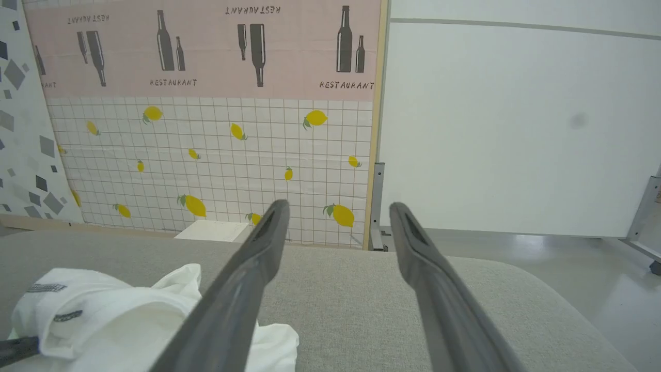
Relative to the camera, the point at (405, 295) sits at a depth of 13.8 in.
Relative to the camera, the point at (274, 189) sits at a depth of 37.7 in.
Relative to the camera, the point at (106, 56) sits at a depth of 33.8 in.
